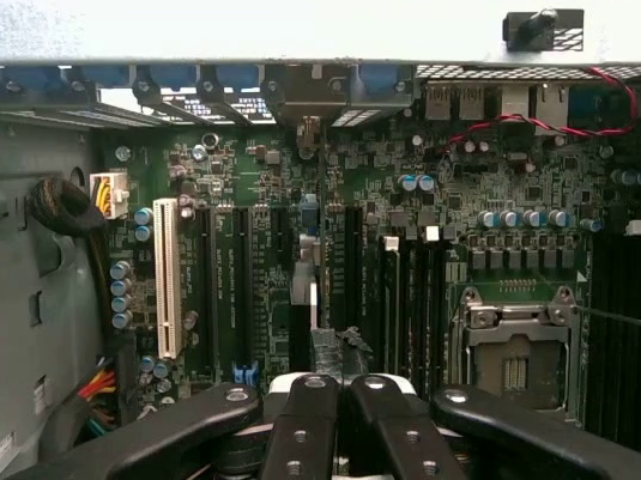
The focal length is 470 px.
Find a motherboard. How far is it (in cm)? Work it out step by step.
Position in the image: (428, 234)
Edges: (109, 242), (592, 253)
Apparent size = √((592 − 109)² + (253 − 242)²) = 483 px
Physical size ≈ 27.5 cm
Distance = focal length × physical size / apparent size = 470 × 27.5 / 483 = 26.8 cm
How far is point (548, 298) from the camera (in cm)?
27.2
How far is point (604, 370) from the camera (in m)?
0.28
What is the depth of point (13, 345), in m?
0.19
